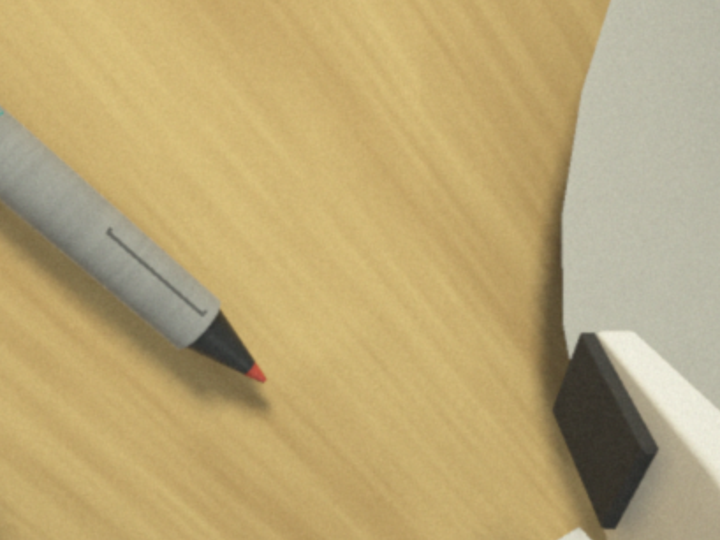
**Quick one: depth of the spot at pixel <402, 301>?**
5.8 in.

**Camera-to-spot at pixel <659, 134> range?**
5.5 in.

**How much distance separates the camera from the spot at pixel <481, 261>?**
5.9 in.

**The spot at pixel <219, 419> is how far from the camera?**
5.6 in.

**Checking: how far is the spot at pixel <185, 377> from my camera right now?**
5.4 in.

